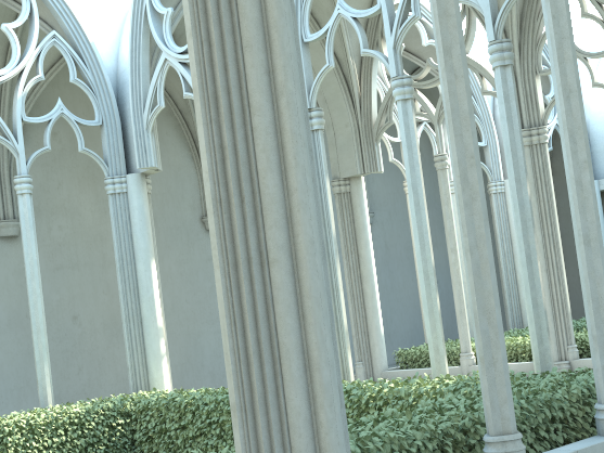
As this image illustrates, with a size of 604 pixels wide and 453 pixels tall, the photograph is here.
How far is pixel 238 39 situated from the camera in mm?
4693

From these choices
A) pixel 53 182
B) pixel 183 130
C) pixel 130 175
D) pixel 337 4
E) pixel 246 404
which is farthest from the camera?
pixel 183 130

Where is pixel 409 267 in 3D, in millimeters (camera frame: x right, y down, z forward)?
(2728, 1037, 24388)

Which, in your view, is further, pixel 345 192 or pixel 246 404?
pixel 345 192

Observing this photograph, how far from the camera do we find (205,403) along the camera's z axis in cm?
1122

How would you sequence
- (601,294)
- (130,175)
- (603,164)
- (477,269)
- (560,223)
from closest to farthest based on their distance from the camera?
(477,269) → (601,294) → (130,175) → (603,164) → (560,223)

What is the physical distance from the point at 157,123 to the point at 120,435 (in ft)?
29.5

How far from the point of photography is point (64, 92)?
1859 cm

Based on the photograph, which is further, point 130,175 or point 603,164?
point 603,164

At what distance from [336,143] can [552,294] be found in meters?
5.02

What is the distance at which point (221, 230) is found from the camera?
181 inches

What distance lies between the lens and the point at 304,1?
1123 cm

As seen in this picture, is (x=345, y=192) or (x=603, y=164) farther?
(x=603, y=164)

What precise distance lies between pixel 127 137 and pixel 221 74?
32.5 feet

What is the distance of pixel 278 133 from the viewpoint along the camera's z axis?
15.3 feet

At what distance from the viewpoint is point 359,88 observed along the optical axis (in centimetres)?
1697

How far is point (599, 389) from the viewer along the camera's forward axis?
6706mm

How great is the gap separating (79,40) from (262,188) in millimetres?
10236

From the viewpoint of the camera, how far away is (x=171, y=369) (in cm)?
1921

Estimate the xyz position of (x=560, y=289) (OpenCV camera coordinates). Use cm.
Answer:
(381, 94, 1412)

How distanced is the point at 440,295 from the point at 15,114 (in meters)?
14.4

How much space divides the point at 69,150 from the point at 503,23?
11231mm

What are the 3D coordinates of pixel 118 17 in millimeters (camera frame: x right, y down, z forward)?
(-2947, -3352, 15642)
